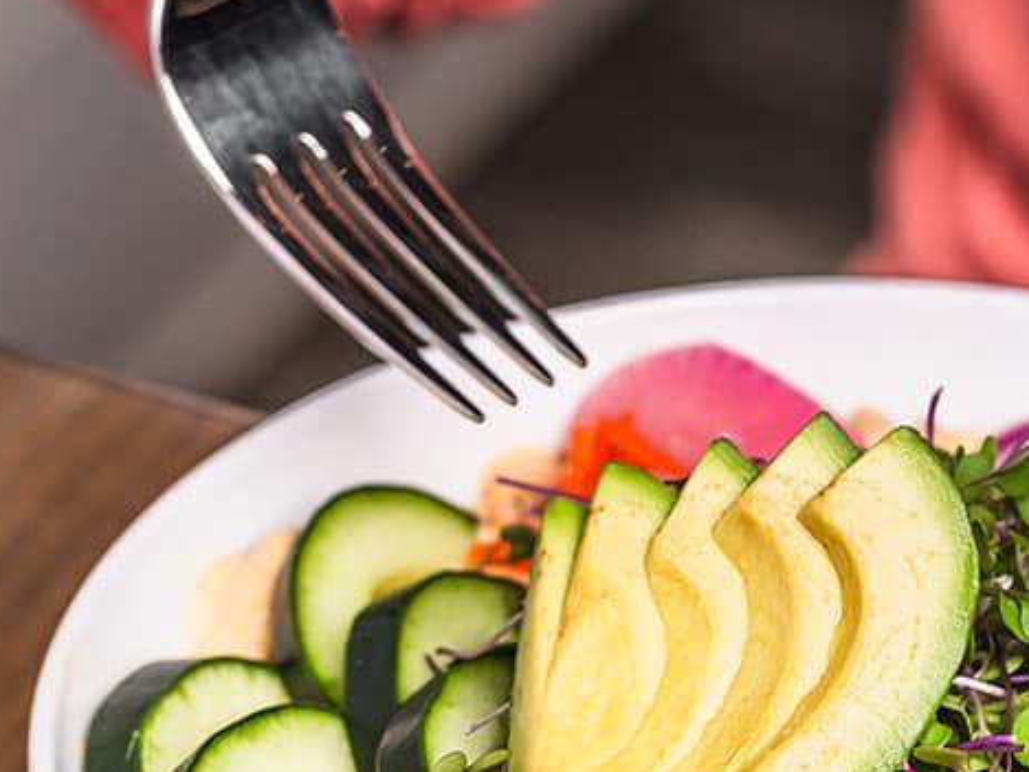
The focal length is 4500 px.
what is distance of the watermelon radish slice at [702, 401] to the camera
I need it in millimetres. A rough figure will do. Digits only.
646

